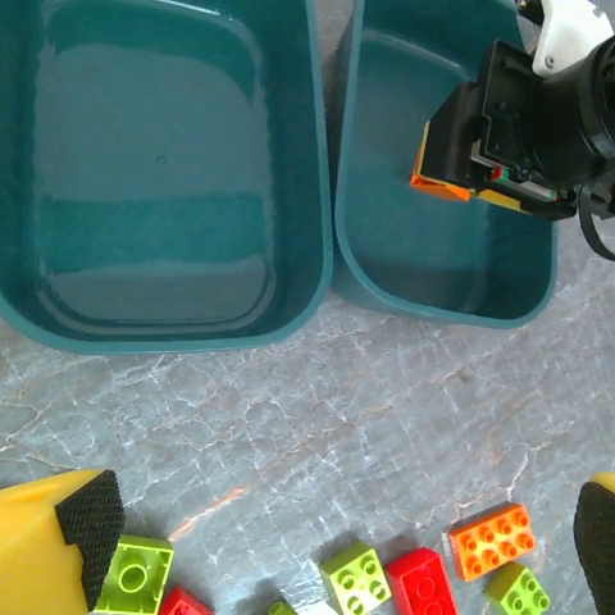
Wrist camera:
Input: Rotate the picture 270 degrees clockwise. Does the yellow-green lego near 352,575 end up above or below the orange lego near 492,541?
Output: below
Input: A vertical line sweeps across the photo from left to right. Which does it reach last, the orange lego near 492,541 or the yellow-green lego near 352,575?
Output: the orange lego
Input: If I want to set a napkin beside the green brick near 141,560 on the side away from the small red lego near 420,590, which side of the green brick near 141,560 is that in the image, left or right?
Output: left
